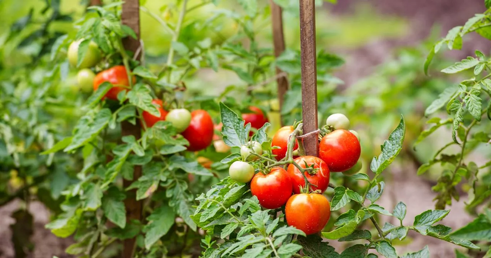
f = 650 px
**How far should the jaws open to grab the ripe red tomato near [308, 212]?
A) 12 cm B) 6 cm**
B

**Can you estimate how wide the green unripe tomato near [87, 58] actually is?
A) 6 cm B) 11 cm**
A

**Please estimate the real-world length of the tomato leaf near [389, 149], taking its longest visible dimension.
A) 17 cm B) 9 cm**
B

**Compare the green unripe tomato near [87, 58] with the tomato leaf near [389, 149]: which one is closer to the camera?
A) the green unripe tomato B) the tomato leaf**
B

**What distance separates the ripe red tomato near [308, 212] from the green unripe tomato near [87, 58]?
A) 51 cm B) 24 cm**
A

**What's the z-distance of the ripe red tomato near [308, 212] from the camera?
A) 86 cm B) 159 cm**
A

